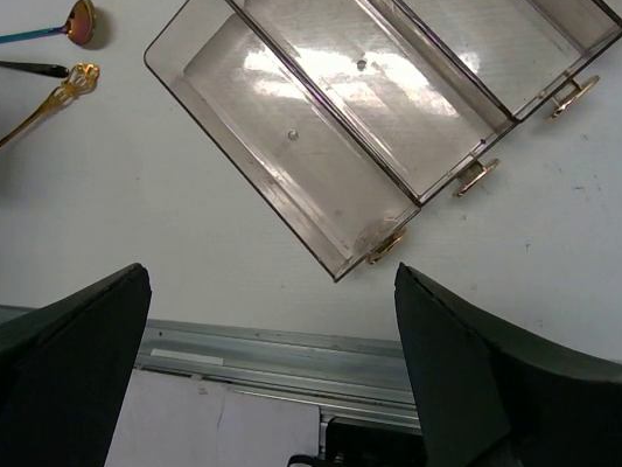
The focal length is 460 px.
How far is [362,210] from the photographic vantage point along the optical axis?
1.241 feet

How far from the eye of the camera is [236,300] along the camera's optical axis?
1.356 feet

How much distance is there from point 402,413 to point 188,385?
0.193 metres

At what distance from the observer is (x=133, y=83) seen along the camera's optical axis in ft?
1.337

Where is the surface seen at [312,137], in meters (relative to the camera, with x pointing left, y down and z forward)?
(-0.001, -0.080, 0.379)

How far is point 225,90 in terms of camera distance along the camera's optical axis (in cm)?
39.0

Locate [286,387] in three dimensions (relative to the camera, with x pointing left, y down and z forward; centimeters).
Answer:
(2.2, 13.8, 41.3)

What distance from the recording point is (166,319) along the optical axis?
0.432m

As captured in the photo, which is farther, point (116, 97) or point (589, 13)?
point (116, 97)

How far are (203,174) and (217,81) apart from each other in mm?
82

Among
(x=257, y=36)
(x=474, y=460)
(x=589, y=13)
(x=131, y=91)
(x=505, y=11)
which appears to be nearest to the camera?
(x=474, y=460)

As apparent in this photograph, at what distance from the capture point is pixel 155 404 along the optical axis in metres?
0.431

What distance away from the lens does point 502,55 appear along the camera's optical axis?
342 millimetres

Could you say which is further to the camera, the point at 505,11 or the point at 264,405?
the point at 264,405

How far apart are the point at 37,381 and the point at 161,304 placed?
0.363 meters

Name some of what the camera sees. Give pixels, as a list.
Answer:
- clear organizer tray (314,95)

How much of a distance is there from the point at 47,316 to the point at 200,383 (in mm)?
349

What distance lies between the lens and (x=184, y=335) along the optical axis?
0.431m
